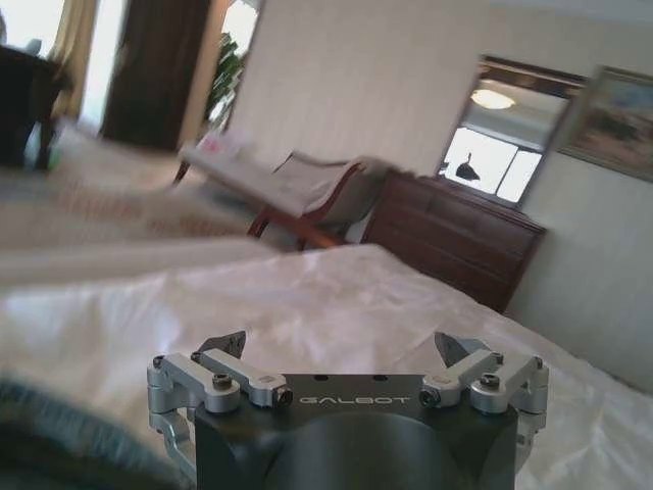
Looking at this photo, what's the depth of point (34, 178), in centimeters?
271.0
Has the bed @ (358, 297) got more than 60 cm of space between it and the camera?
yes
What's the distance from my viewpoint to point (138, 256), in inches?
48.0
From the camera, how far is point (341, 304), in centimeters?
96.4
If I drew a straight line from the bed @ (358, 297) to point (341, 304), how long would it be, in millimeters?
105
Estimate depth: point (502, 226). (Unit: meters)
2.661
